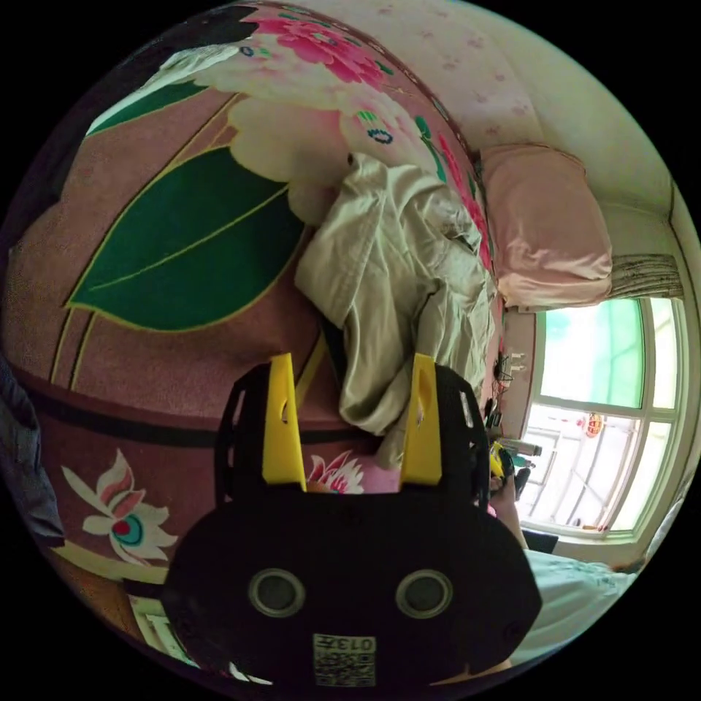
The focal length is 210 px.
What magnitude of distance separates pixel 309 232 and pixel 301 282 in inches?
2.52

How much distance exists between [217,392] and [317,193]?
212mm

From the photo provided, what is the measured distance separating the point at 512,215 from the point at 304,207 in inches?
48.75

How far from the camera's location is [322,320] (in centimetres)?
18.6

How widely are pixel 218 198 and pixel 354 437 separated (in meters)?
0.26

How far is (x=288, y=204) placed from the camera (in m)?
0.15

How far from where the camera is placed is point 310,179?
0.17m

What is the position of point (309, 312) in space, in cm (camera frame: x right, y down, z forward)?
(-3.9, -4.0, 18.0)

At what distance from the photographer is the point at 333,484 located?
19.9cm

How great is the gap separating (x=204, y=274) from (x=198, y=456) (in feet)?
0.44

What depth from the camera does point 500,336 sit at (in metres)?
1.03

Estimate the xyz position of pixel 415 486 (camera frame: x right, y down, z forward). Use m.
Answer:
(0.021, 0.044, 0.061)

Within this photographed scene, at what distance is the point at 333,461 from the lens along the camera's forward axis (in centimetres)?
19.9

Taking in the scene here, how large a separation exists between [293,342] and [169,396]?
0.11 meters

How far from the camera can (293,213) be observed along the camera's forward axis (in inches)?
6.28

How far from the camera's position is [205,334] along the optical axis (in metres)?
0.12

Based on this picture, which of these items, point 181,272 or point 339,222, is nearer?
point 181,272

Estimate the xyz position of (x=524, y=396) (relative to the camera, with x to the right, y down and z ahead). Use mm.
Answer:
(1127, 256, 1054)

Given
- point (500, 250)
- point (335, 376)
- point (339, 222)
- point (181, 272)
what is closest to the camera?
point (181, 272)

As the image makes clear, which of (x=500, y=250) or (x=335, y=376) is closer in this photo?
(x=335, y=376)

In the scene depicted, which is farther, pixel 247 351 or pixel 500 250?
pixel 500 250

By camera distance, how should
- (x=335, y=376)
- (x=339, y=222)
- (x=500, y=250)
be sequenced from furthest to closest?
(x=500, y=250) → (x=335, y=376) → (x=339, y=222)

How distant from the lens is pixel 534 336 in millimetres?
1056
